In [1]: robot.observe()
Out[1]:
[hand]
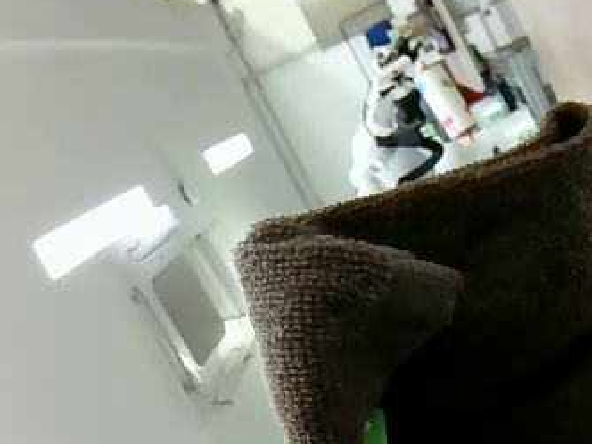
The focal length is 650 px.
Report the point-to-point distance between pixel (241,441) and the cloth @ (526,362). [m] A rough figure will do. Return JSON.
{"result_m": 3.3}
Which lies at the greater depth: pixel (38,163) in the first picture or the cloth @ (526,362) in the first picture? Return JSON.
{"result": "pixel (38,163) in the first picture"}
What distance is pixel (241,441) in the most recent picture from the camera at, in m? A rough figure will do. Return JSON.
{"result_m": 3.2}
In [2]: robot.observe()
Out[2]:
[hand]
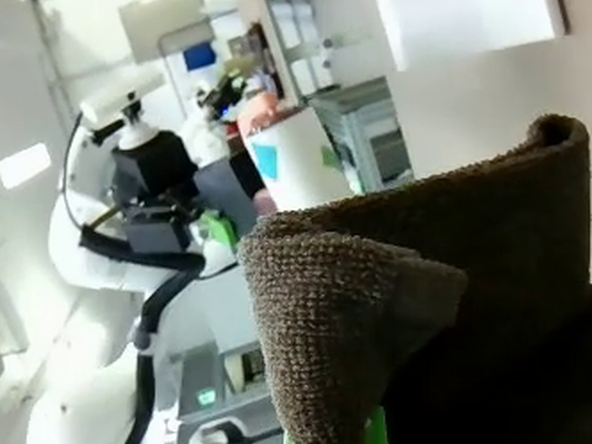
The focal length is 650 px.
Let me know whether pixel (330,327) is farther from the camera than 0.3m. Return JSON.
{"result": false}
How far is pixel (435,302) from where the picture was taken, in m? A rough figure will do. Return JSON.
{"result_m": 0.1}
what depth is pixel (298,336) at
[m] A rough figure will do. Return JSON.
{"result_m": 0.1}
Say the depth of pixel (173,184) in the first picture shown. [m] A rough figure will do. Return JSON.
{"result_m": 3.8}
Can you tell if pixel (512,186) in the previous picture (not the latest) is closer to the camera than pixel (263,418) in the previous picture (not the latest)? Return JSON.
{"result": true}
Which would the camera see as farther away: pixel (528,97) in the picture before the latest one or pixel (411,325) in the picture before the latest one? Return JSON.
{"result": "pixel (528,97) in the picture before the latest one"}
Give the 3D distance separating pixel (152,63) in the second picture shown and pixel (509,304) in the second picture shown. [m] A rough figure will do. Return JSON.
{"result_m": 6.3}
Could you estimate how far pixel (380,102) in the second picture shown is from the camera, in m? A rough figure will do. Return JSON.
{"result_m": 2.2}
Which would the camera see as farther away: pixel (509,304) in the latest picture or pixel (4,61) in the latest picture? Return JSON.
{"result": "pixel (4,61) in the latest picture"}
